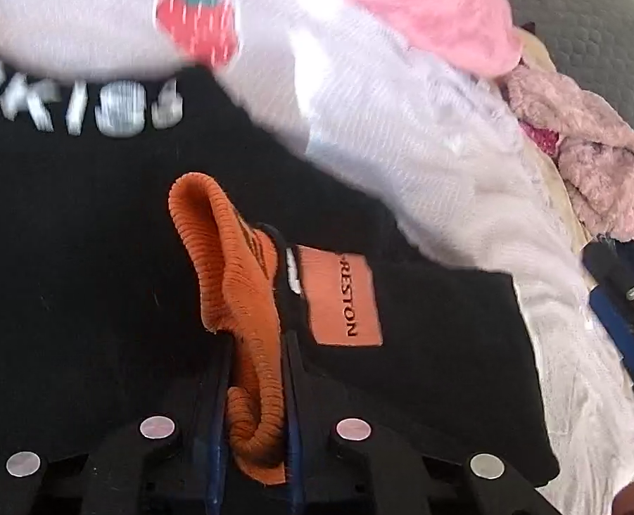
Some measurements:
Report the depth value at the spot at pixel (331, 16). Roughly is fine.
14 in
Estimate how far from the lens the spot at pixel (447, 67) is. Roughly is fine.
20 in
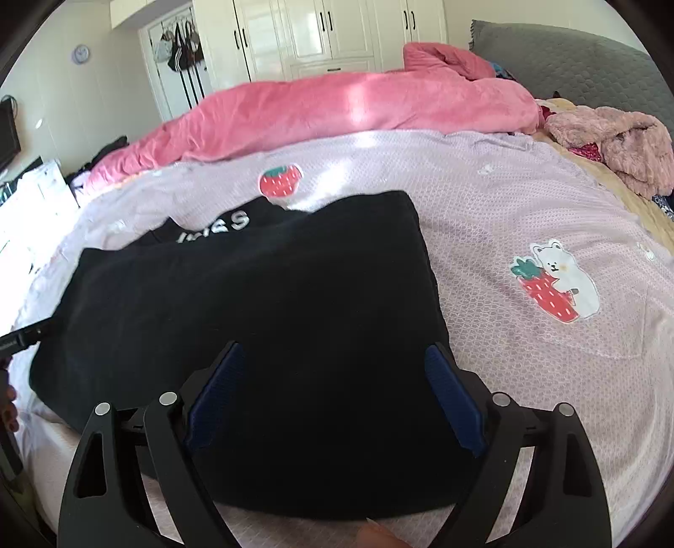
Report the depth value at the spot at pixel (474, 268). Roughly is fine.
7 in
Estimate how far from the lens the spot at pixel (315, 492) is. Roughly is fine.
3 in
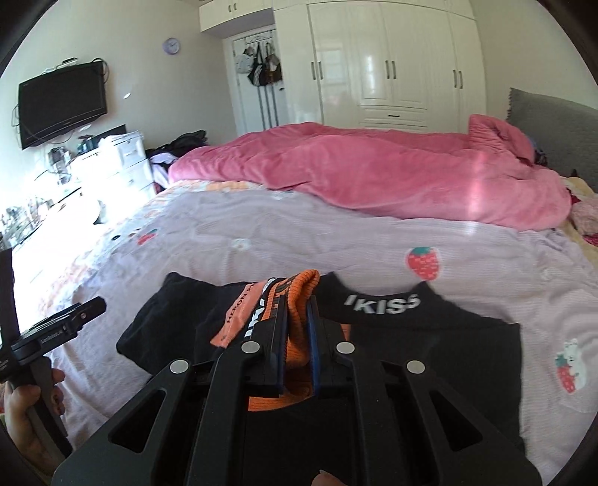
Report the depth value at the spot at pixel (258, 61). Roughly is fine.
95 in
Estimate how far from the lens the spot at pixel (237, 118) is. Roughly is fine.
119 in
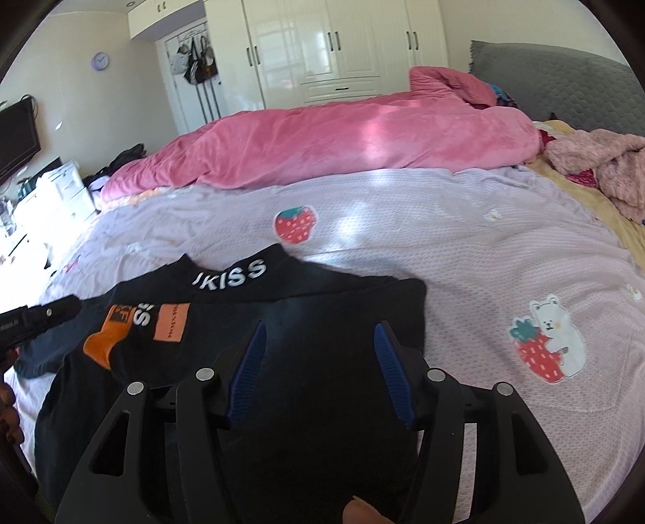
Report the depth value at the spot at pixel (237, 404). Roughly is fine.
3 in
Estimate how far from the lens the spot at pixel (437, 89) is. Roughly is fine.
29 in
